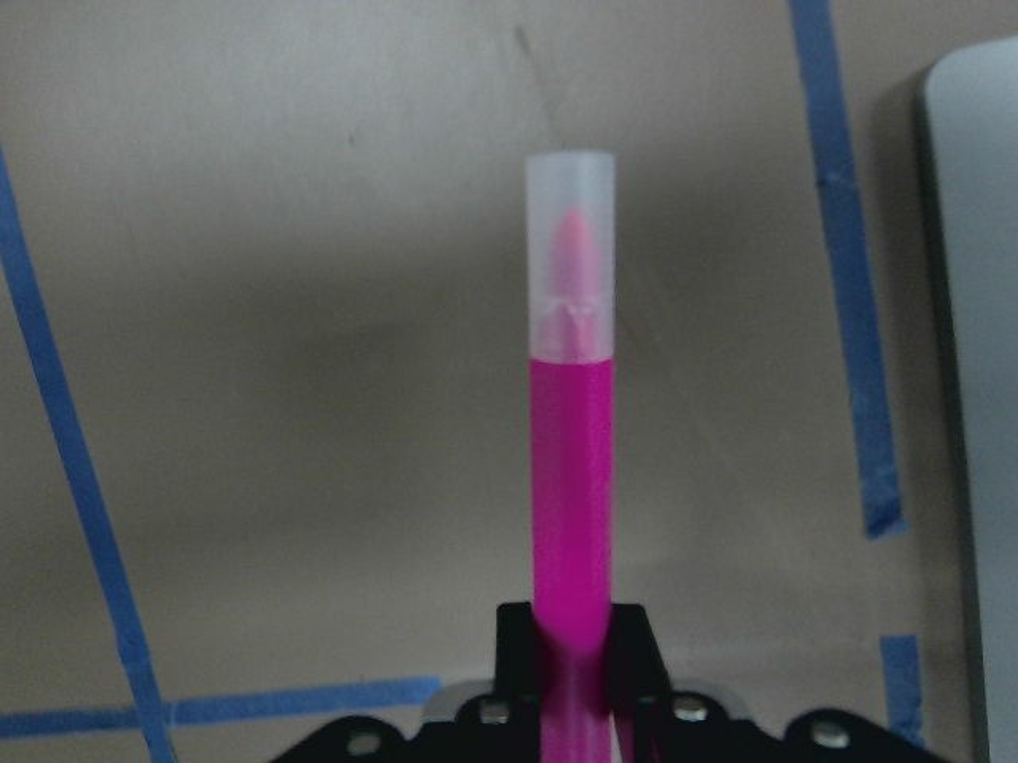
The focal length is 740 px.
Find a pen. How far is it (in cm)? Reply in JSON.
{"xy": [573, 476], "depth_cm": 13.6}
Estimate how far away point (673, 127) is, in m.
0.200
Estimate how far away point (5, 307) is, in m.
0.232
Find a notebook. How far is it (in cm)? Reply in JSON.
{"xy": [977, 318], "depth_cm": 19.1}
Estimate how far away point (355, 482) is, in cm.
22.9
